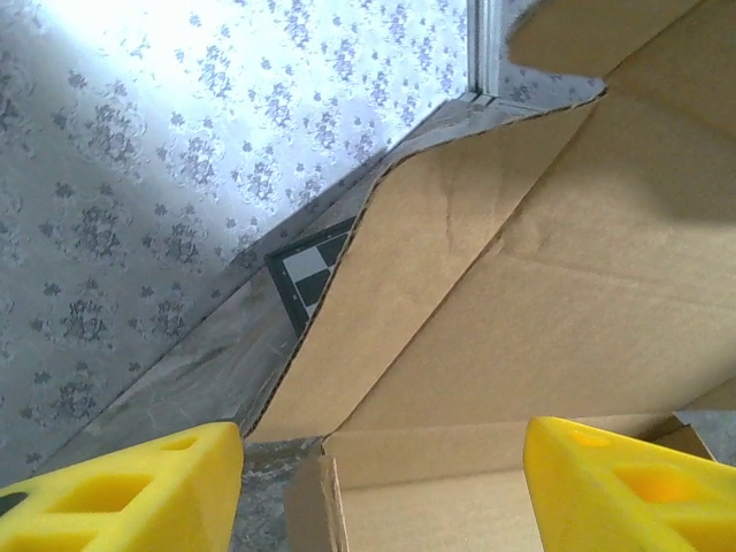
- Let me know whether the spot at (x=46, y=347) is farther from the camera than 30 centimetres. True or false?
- True
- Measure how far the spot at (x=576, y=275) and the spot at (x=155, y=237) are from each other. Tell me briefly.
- The 3D distance between the spot at (x=576, y=275) and the spot at (x=155, y=237) comes to 41.1 centimetres.
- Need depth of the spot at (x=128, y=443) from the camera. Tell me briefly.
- From the lens, the spot at (x=128, y=443) is about 43.7 centimetres away.
